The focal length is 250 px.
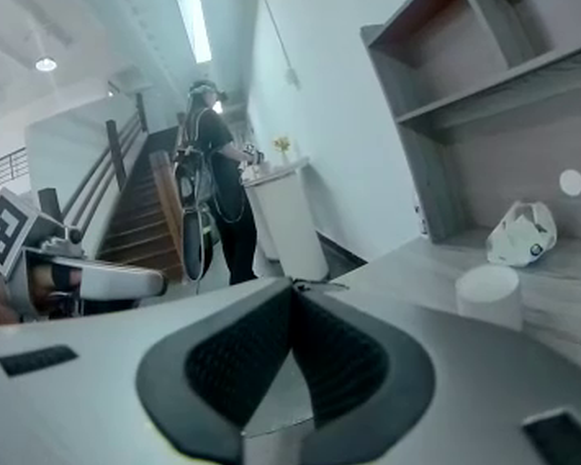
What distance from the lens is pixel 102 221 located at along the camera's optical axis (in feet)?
10.922

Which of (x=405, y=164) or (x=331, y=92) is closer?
(x=405, y=164)

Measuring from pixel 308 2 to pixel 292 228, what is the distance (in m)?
1.357

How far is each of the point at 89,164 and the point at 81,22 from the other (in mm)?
2225

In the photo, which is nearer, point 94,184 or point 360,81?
point 360,81

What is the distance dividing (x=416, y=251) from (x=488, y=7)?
583mm

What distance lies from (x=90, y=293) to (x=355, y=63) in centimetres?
106.0

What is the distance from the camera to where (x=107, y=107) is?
3.501 metres

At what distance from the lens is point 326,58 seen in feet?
3.276

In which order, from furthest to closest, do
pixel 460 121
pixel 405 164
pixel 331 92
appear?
pixel 331 92 > pixel 405 164 > pixel 460 121

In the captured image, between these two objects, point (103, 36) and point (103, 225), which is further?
point (103, 225)

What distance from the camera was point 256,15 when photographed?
169.2cm

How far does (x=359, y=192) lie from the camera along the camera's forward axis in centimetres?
130.6

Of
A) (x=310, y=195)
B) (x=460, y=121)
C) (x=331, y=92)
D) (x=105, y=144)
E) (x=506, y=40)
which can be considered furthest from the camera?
(x=105, y=144)

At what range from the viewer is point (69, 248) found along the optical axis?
222mm

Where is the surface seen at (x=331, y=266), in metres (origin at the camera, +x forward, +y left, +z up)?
(1.922, -0.307, -0.259)

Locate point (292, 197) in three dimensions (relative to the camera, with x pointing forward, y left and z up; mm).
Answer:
(1599, -10, 225)

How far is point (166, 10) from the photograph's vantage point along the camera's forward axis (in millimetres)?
1689

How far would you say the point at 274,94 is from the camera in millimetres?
2111

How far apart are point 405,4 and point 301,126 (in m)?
1.471

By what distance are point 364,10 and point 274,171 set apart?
1.031 meters

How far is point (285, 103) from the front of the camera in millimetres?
1917

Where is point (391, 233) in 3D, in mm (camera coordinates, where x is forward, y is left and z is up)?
(1135, -473, -19)
